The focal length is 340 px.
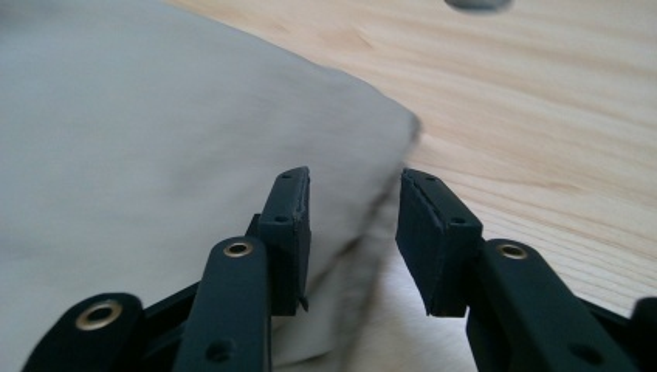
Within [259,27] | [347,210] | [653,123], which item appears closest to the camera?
[347,210]

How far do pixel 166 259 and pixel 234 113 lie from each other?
8.9 centimetres

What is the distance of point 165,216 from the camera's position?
0.16m

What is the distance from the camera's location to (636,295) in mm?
123

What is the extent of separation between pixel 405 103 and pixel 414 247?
12.1cm

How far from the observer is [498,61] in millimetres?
205

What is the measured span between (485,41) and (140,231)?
0.758 ft

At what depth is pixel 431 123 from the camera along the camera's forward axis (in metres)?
0.18

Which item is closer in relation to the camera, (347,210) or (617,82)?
(347,210)

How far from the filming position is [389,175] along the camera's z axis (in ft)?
0.53

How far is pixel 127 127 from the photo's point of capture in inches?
7.68

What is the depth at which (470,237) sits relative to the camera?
7.3 cm

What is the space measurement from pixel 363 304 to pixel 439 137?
0.10m

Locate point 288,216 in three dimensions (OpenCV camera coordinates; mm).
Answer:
(-9, 7, 77)

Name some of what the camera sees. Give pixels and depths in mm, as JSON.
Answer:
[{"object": "cloth", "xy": [155, 132], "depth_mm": 191}]

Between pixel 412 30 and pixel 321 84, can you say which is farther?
pixel 412 30

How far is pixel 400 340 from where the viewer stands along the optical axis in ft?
0.40

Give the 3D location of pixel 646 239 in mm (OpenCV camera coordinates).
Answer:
(128, 22, 135)
